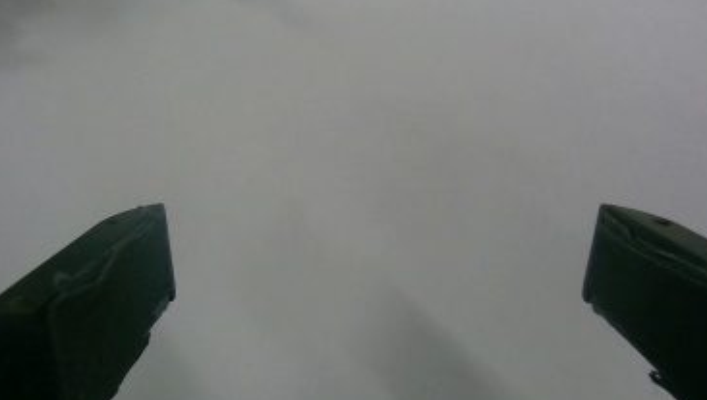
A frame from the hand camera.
Q: How far does the camera sit from the spot at column 180, row 51?
A) 0.247 m B) 0.446 m
A: A
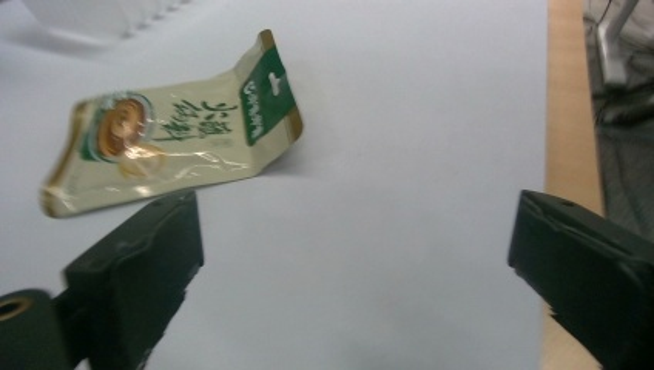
Q: How far does the camera sit from the spot at column 444, row 270?
A) 0.658 m B) 0.337 m C) 0.173 m
A: C
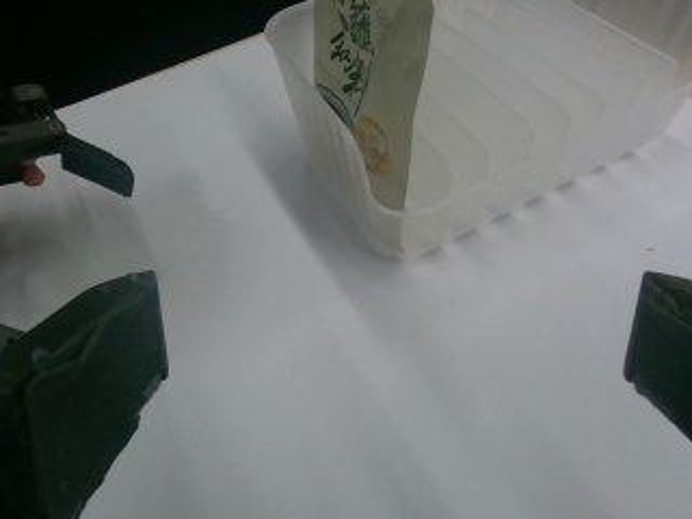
Q: How far does the camera sit from the spot at column 336, row 370?
A) 0.128 m B) 0.437 m C) 0.237 m
A: C
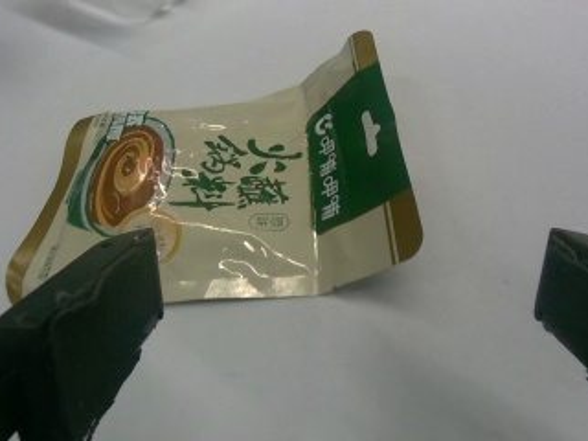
Q: How far does the camera sit from the spot at column 267, row 311?
A) 0.156 m B) 0.079 m C) 0.310 m
A: A
